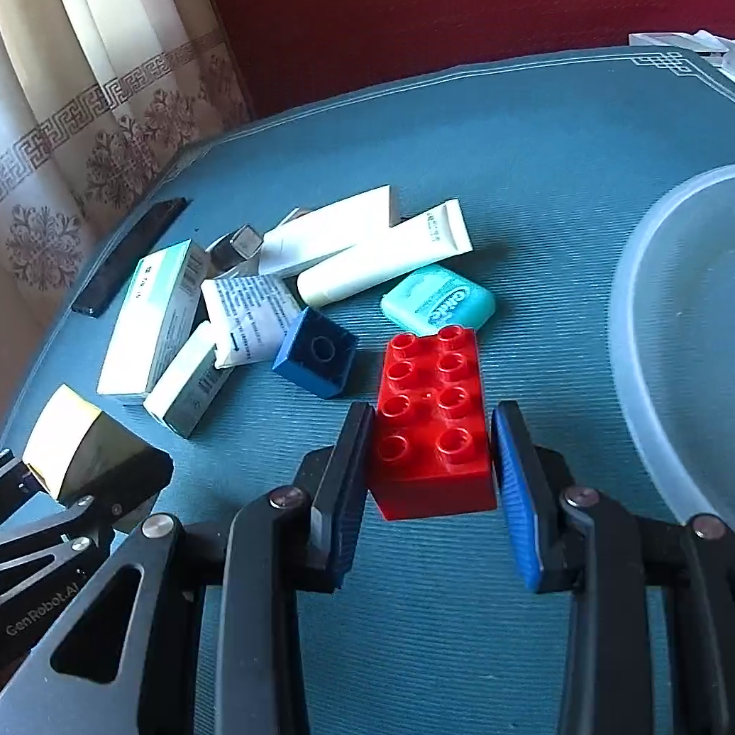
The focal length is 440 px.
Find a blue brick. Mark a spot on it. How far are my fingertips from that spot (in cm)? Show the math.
Where the fingertips would meet: pixel (433, 425), depth ≈ 12.9 cm
Blue brick: pixel (316, 355), depth ≈ 20.1 cm
Forward = object depth - fingertip depth = 20.1 - 12.9 = 7.2 cm
Right of the fingertips ≈ -5.5 cm
Down from the fingertips ≈ -1.3 cm
Total distance = √(forward² + right² + down²) = √(7.2² + (-5.5)² + (-1.3)²) = 9.2 cm
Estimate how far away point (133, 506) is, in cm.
13.2
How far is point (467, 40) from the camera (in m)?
1.056
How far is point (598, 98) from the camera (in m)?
0.351
